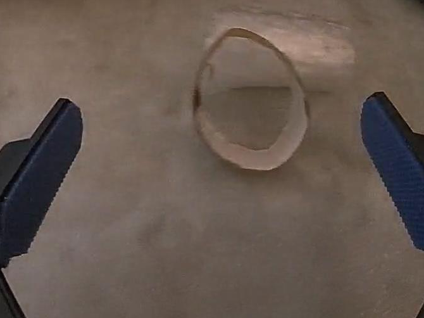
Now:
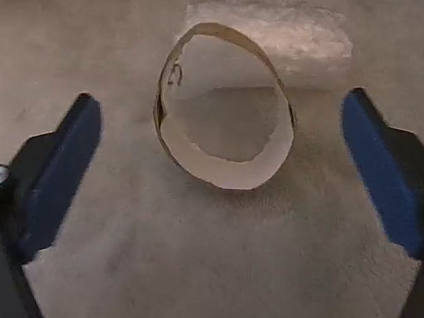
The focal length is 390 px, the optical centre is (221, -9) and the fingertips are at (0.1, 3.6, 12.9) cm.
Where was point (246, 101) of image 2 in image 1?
[261, 98]
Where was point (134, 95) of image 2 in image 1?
[162, 91]
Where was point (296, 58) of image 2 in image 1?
[309, 62]
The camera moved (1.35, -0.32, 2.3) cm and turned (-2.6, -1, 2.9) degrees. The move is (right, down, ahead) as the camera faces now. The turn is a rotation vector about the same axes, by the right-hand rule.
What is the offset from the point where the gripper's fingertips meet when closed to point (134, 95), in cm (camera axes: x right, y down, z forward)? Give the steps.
Same point in image 1: (162, 91)
Lens distortion: small
Without the rotation = (162, 91) rotated by (2.6, 1, -2.9) degrees = (174, 75)
Disparity in x = 174 − 134 = 40 px
Pixels from centre = 174 − 221 = -47 px
Depth = (focal length × move right − pixels from centre × move ahead) ÷ disparity = (390 × 1.35 − (-47) × 2.3) ÷ 40 = (526.5 − (-108.1)) ÷ 40 = 634.6 ÷ 40 = 15.9 cm
Right of the camera ≈ -3.7 cm
Down from the camera ≈ 4.4 cm
From the fingertips = (right, down, depth) − fingertips = (-3.7, 4.4, 15.9) − (0.1, 3.6, 12.9) = (-3.8, 0.8, 3.0) cm
Between the fingers? no
